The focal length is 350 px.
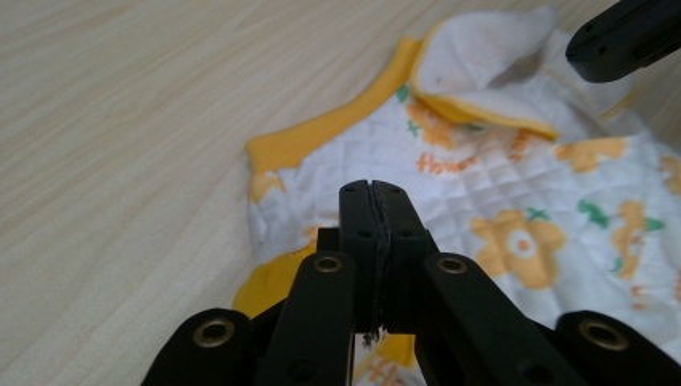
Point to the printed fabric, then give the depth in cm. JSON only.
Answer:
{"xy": [513, 193], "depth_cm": 14.6}

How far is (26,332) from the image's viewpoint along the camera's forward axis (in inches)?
5.05

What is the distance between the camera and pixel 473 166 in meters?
0.161

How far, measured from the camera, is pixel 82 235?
0.475 ft

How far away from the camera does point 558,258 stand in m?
0.121

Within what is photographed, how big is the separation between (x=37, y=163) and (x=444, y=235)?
0.182 meters

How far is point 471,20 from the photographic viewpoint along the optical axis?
0.592 ft

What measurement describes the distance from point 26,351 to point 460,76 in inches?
8.43

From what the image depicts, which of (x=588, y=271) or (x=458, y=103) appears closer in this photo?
(x=588, y=271)

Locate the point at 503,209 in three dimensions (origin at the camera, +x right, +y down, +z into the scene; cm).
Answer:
(6.7, 0.7, 14.2)

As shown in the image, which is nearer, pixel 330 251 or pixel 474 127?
pixel 330 251

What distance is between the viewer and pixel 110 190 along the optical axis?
154mm

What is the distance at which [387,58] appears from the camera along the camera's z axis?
200mm

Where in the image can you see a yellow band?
(320, 132)

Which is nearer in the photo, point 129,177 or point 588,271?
point 588,271

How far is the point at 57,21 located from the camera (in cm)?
19.2

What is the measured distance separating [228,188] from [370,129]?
0.072m

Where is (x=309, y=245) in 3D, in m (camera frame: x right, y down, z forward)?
(-0.011, 0.020, 0.129)
